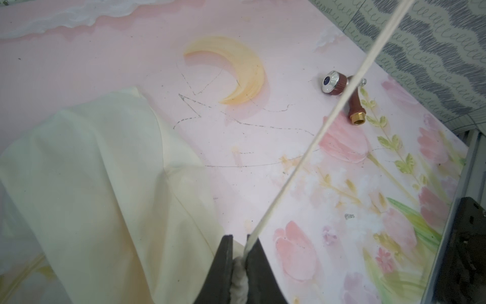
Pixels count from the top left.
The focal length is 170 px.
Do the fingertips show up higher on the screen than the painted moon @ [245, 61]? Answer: No
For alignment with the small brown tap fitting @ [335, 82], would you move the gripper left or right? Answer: Right
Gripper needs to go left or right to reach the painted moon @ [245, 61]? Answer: Right
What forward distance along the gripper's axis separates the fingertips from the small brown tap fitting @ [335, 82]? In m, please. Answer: Around 0.272 m
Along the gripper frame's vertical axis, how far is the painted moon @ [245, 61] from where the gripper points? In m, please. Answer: Up: 0.078 m
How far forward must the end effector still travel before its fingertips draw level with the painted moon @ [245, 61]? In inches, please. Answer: Around 11.9 in
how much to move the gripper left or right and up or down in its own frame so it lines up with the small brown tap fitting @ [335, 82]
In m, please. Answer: Right: 0.177 m, up: 0.046 m
